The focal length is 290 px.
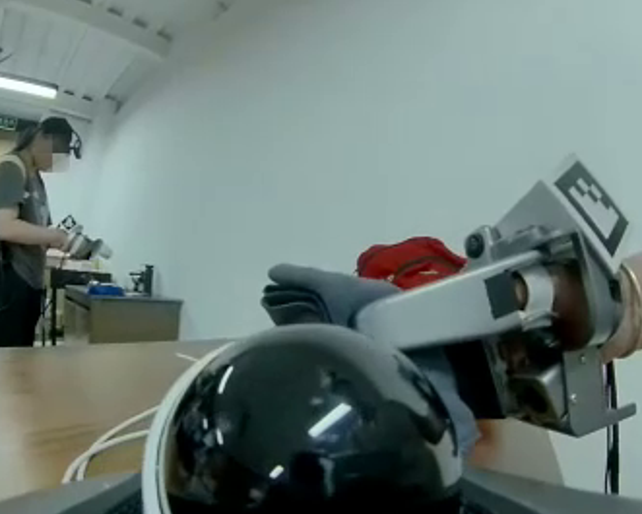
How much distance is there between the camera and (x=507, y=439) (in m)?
0.278

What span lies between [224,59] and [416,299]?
206.4cm

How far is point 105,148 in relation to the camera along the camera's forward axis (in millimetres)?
2829

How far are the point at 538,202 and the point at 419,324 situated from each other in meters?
0.112

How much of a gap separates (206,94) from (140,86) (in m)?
1.486

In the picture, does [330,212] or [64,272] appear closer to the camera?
[330,212]

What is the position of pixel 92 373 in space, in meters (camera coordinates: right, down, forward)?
(-0.263, 0.123, 0.257)

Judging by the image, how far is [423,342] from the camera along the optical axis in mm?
121

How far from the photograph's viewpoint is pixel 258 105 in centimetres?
137.3

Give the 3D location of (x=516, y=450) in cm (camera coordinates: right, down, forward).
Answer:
(22.5, 19.7, 25.0)

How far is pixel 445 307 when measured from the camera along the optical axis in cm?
12.3

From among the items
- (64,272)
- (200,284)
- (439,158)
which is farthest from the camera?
(64,272)

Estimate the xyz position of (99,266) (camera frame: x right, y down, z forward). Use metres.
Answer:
(-2.006, -0.003, 2.265)

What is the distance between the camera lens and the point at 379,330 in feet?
0.425

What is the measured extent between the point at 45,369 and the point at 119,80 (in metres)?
3.670

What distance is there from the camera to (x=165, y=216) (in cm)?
169.1

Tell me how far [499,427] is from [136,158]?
272.8 cm

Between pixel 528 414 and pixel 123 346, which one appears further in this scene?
pixel 123 346

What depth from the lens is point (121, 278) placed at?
1978 millimetres

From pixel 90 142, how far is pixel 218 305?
3.071 m

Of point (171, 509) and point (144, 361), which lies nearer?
point (171, 509)

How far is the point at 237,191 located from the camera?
1.339 metres

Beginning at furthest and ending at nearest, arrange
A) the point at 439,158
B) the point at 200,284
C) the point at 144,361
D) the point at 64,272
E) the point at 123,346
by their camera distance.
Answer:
the point at 64,272
the point at 200,284
the point at 439,158
the point at 123,346
the point at 144,361
